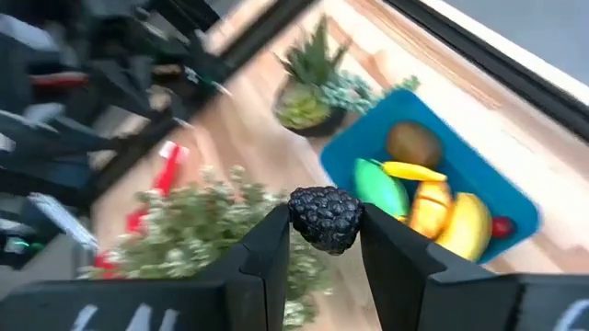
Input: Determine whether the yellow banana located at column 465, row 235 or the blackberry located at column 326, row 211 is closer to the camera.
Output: Of the yellow banana located at column 465, row 235 and the blackberry located at column 326, row 211, nearest the camera position is the blackberry.
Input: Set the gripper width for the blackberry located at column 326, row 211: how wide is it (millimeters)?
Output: The real width of the blackberry located at column 326, row 211 is roughly 26mm.
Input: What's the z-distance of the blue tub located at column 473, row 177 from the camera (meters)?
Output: The depth of the blue tub located at column 473, row 177 is 0.301m.
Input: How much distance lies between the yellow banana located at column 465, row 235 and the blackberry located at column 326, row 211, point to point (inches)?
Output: A string stretched from the yellow banana located at column 465, row 235 to the blackberry located at column 326, row 211 would measure 9.3in.
